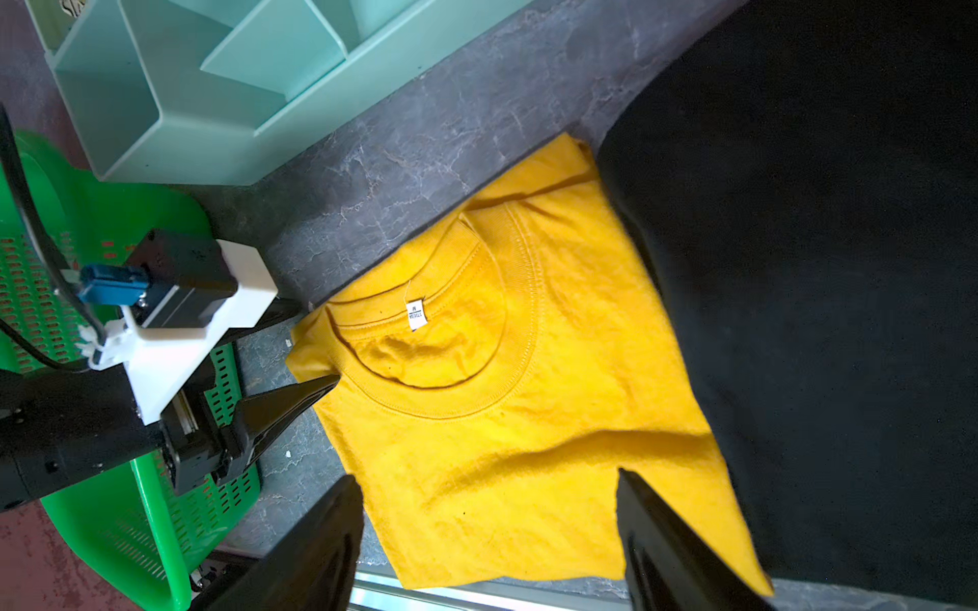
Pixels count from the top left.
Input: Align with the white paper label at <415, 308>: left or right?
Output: left
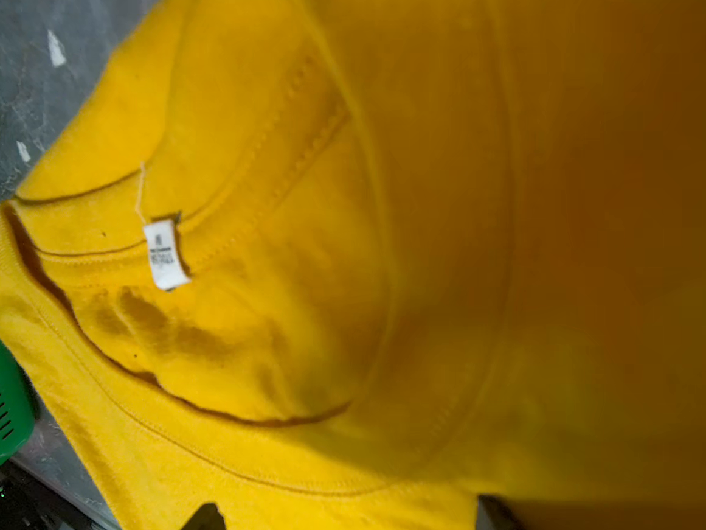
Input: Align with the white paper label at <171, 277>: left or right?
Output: left
